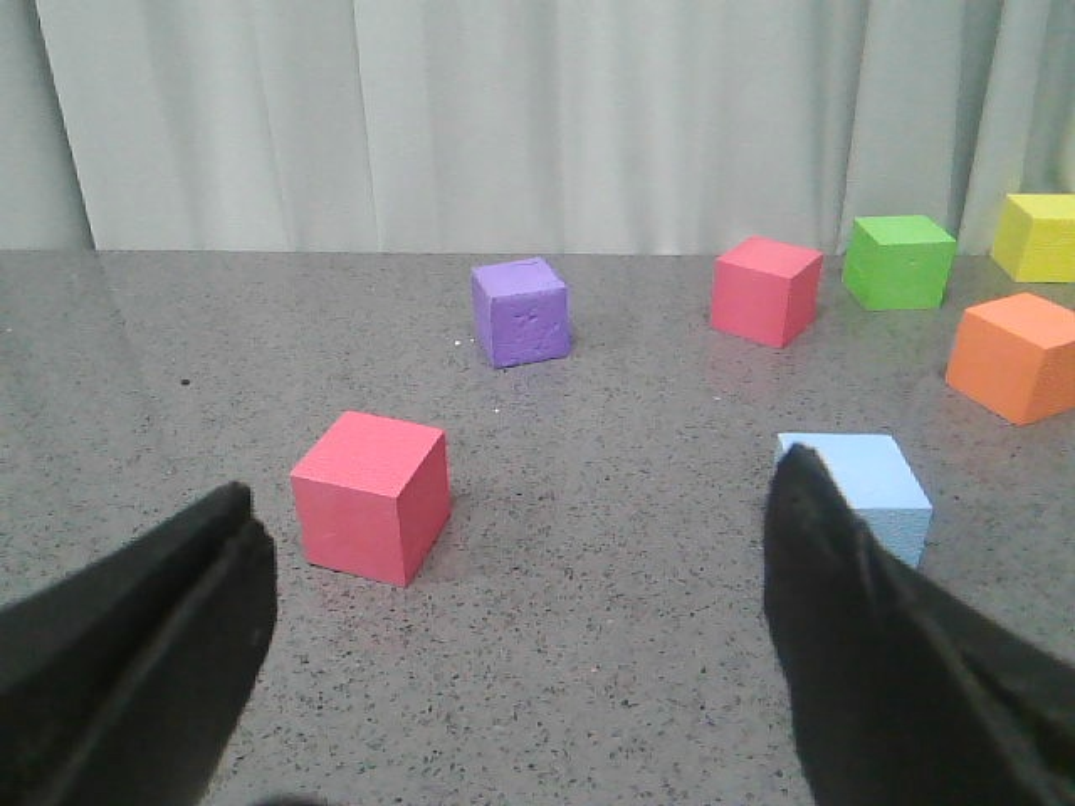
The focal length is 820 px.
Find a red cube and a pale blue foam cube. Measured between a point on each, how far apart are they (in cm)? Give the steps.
Red cube: pixel (372, 482), depth ~ 40.5 cm
Pale blue foam cube: pixel (867, 465), depth ~ 41.3 cm
Offset in the image plane ~ 24.6 cm
Depth offset = 41.3 - 40.5 = 0.8 cm
Total distance = sqrt(offset in the image plane**2 + depth offset**2) = sqrt(24.6**2 + 0.8**2) = 24.6 cm
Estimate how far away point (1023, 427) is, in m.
0.538
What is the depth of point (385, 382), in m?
0.602
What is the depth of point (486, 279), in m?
0.611
